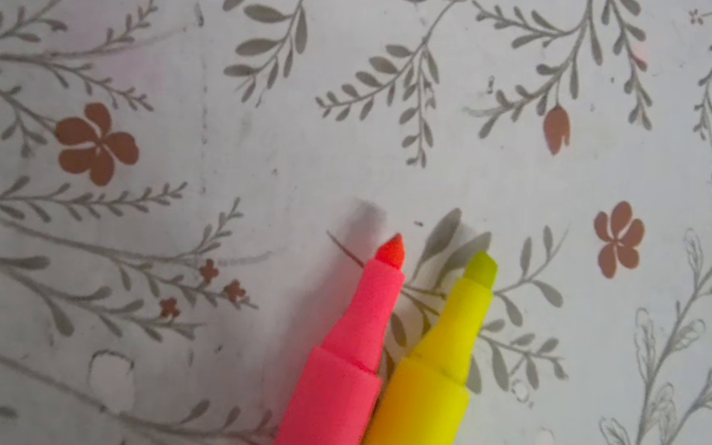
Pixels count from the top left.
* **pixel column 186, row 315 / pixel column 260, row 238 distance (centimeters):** 2.1
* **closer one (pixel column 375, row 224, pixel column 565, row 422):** pixel column 375, row 224
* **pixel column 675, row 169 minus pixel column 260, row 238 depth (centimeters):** 5.2
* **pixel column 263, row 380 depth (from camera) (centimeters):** 11.5
